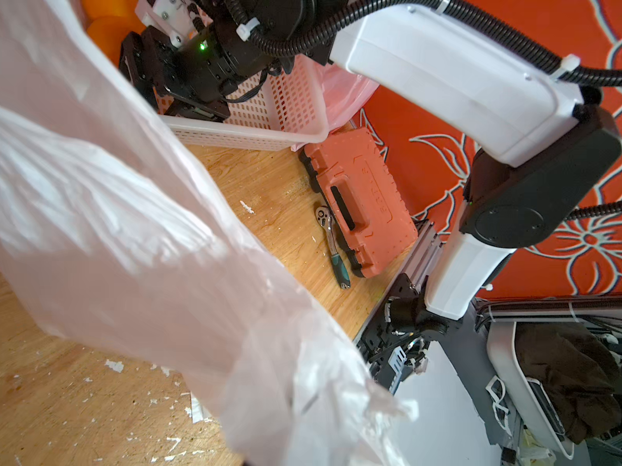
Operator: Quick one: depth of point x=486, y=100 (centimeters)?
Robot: 21.3cm.
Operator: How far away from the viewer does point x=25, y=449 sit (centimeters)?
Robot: 22.7cm.
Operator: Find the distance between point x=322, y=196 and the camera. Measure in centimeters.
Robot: 53.3cm.
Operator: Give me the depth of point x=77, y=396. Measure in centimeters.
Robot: 25.4cm.
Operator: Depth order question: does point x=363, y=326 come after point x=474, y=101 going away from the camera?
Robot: Yes.
